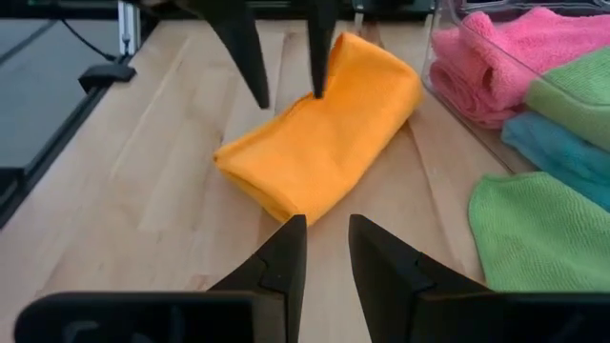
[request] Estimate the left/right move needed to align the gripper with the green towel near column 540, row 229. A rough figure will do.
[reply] From here, 16 cm right.
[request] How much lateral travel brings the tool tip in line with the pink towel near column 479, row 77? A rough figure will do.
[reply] Roughly 15 cm right.
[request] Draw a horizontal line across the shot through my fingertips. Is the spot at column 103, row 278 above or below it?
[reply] The spot at column 103, row 278 appears below the fingertips in the shot.
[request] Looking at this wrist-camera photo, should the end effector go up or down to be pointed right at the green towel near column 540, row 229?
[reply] Down in the wrist-cam view.
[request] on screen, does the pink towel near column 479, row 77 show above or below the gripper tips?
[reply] In the photo, the pink towel near column 479, row 77 is above the gripper tips.
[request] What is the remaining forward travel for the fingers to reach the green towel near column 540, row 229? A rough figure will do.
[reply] I'd say 10 cm.
